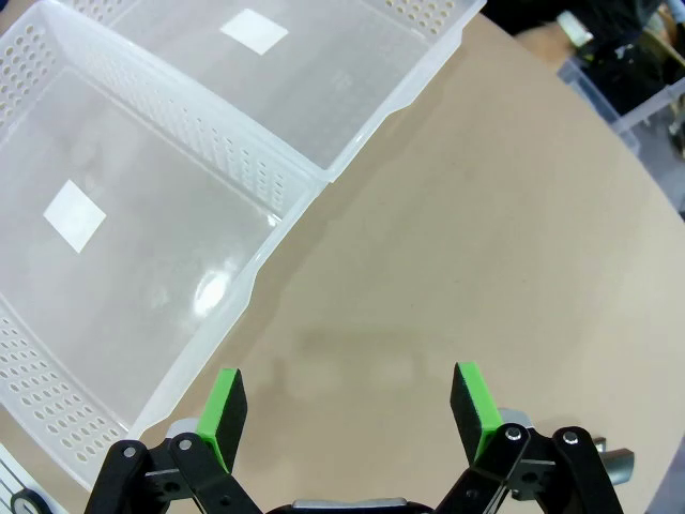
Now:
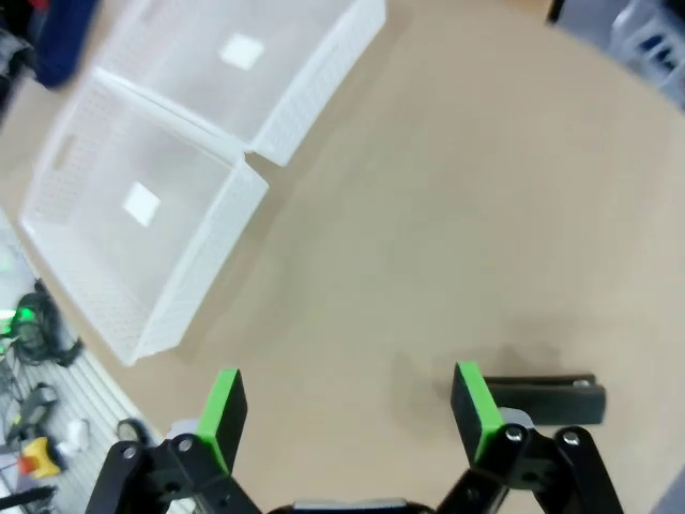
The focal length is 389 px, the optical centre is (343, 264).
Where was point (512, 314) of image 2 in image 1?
[550, 389]
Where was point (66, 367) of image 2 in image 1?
out of view
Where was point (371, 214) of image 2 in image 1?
[426, 280]
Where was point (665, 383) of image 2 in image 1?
[647, 435]
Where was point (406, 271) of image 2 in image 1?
[460, 349]
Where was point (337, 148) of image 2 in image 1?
[386, 189]
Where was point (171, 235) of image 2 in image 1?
[124, 272]
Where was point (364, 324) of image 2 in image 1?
[412, 411]
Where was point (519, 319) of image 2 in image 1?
[556, 394]
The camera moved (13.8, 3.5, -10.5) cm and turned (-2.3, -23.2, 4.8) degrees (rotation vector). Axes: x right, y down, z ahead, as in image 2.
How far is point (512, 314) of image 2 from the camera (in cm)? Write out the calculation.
In image 1: (550, 389)
Lens distortion: too large to triangulate
Depth ≈ 29.6 cm
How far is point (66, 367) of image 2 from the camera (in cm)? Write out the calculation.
In image 1: out of view, so can't triangulate
Depth ≈ 59.9 cm
